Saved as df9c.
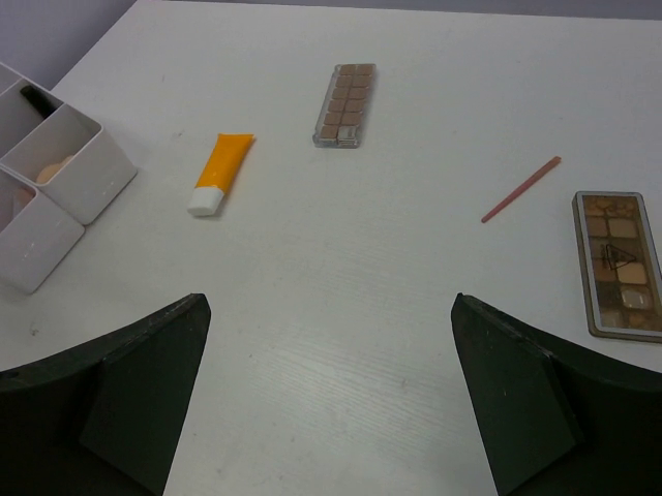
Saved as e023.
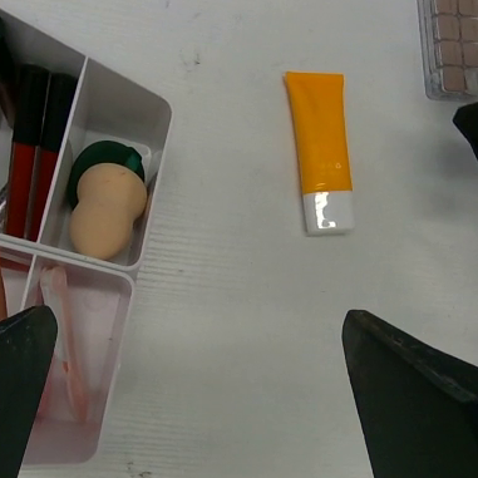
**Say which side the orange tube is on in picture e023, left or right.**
Right.

